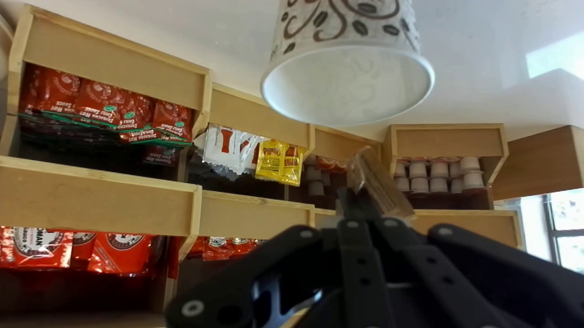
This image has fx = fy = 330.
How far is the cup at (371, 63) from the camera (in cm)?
15.3
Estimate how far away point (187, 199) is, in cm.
32.6
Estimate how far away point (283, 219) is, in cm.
41.8
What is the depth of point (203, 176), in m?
0.429
